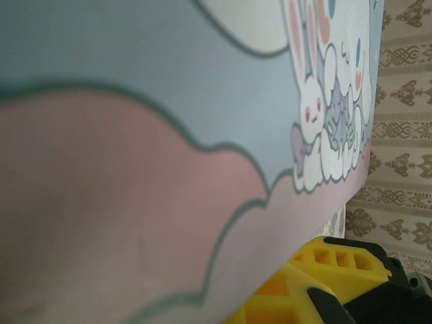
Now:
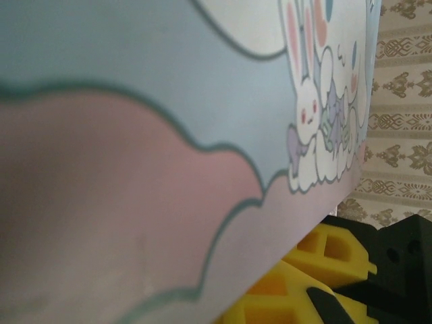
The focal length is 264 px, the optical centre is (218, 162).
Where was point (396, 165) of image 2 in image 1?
[406, 174]
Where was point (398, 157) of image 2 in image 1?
[408, 166]
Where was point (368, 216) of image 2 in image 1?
[378, 226]
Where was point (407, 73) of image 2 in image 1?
[415, 81]
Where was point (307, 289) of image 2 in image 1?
on the gripper
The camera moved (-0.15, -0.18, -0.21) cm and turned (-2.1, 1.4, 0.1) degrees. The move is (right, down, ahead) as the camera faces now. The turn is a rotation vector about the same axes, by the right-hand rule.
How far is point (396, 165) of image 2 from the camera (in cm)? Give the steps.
In image 1: (406, 174)
Lens distortion: small
Without the rotation = (406, 174) rotated by (2.1, -1.4, -0.1) degrees = (396, 164)
Parallax in y = 164 − 165 = -1 px, too small to triangulate
Estimated depth ≈ 53.3 cm
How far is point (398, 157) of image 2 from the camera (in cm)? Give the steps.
In image 1: (408, 166)
Lens distortion: small
Without the rotation = (408, 166) rotated by (2.1, -1.4, -0.1) degrees = (398, 156)
Parallax in y = 156 − 157 = -1 px, too small to triangulate
Estimated depth ≈ 52.8 cm
